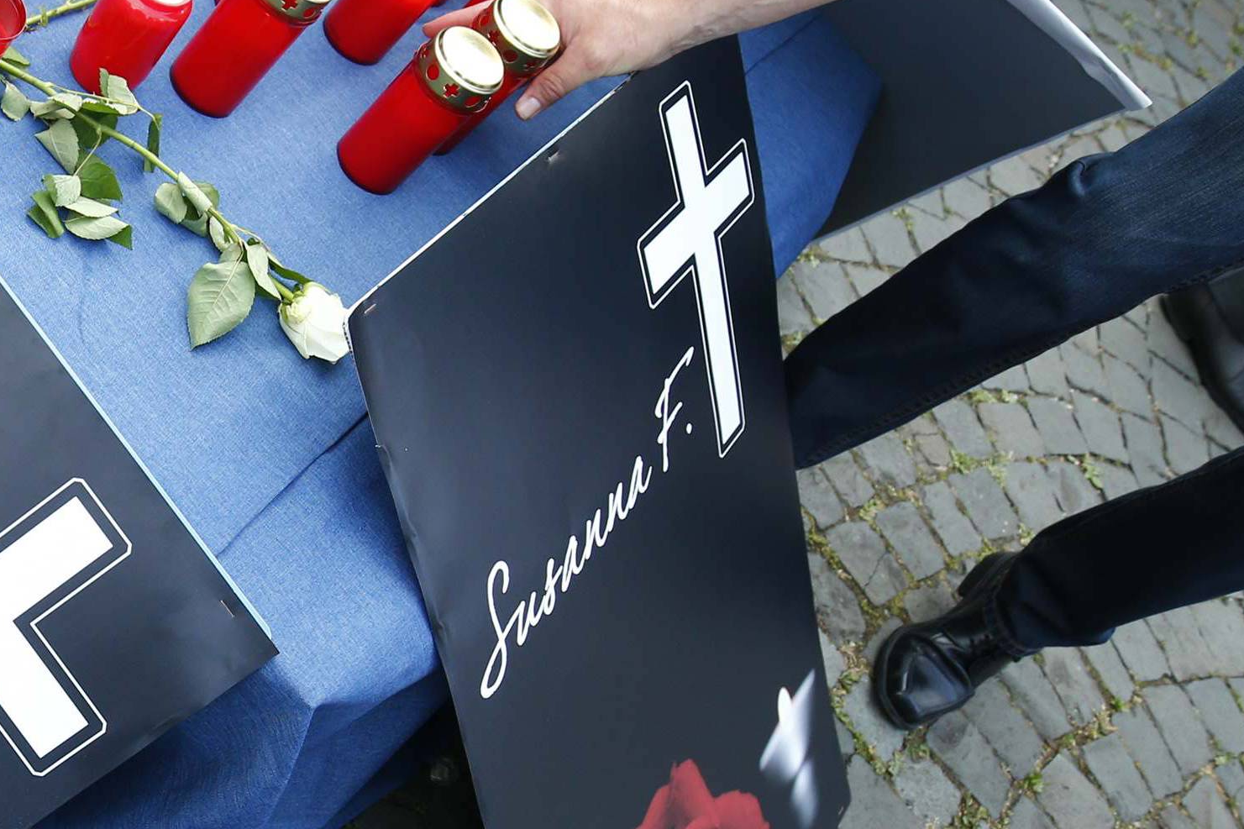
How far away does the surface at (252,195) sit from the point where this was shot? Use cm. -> 162.0 centimetres
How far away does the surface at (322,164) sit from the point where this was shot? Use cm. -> 167.1 centimetres
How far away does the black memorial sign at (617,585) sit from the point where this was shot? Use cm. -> 167.3 centimetres
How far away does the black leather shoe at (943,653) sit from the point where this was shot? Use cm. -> 221.7 centimetres
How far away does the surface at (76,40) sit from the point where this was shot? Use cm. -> 159.6 centimetres
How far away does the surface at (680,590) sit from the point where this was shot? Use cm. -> 175.1 centimetres
